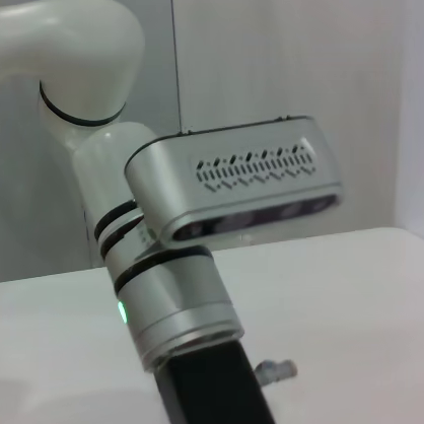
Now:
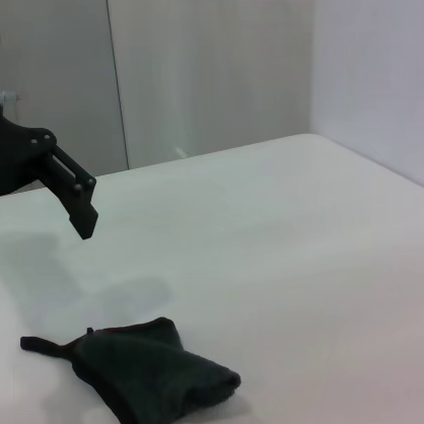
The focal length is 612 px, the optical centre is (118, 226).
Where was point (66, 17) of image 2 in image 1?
[137, 96]
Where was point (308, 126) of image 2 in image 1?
[393, 219]
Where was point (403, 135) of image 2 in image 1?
out of view
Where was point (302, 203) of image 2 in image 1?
[389, 305]
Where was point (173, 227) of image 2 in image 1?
[243, 322]
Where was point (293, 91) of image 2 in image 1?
[372, 180]
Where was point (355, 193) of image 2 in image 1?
out of view
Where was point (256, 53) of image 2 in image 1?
[331, 139]
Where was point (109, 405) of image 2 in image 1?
out of view
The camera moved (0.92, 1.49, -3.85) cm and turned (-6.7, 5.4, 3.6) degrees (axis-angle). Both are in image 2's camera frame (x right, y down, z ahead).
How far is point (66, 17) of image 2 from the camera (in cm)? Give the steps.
Same point in image 1: (137, 96)
Lens distortion: small
Without the rotation = (137, 96) rotated by (6.7, -5.4, -3.6) degrees = (68, 19)
Shift in x = 68 - 66 = 2 px, too small to triangulate
Estimated depth: about 195.5 cm
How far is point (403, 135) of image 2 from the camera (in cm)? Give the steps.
Same point in image 1: out of view, so can't triangulate
Estimated depth: about 69.7 cm
